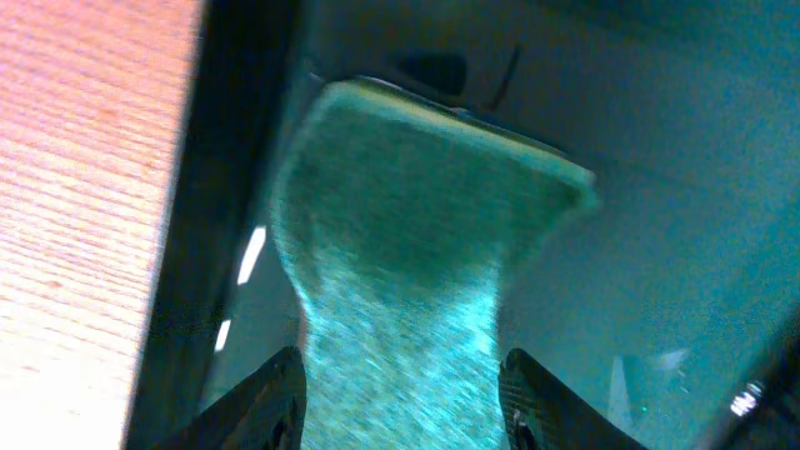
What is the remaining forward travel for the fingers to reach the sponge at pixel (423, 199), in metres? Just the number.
0.013
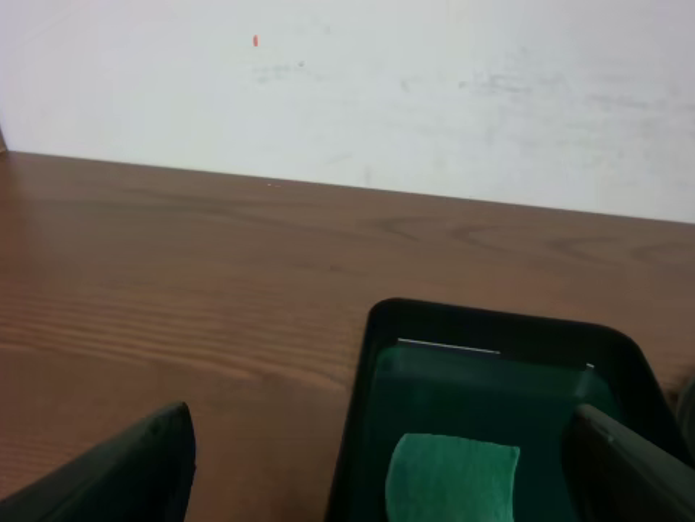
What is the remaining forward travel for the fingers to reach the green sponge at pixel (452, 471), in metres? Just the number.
0.095
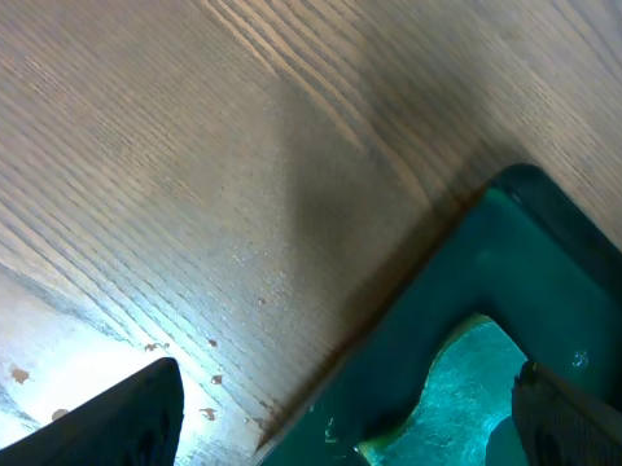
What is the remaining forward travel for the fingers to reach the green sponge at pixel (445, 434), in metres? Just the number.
0.101
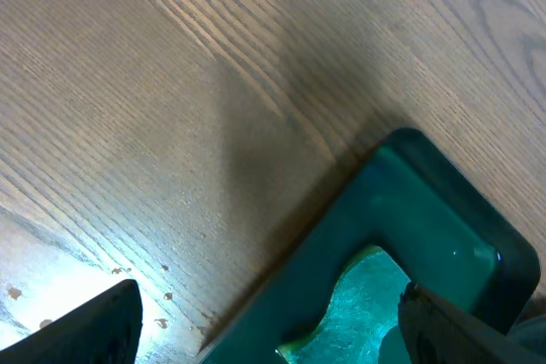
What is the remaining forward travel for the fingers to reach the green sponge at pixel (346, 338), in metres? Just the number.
0.102
